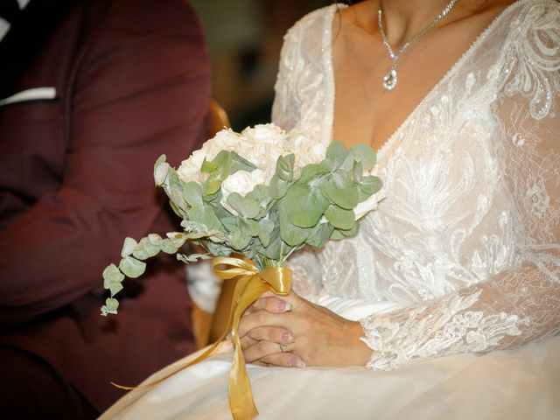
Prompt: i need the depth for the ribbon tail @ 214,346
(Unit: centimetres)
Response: The ribbon tail @ 214,346 sits about 108.8 centimetres away.

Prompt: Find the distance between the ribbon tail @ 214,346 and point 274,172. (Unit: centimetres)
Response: approx 23.0 centimetres

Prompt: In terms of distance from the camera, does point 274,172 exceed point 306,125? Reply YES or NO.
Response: NO

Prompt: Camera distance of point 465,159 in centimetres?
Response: Depth: 112.0 centimetres.

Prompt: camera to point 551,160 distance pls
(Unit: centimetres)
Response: The camera is 102.8 centimetres from point 551,160.

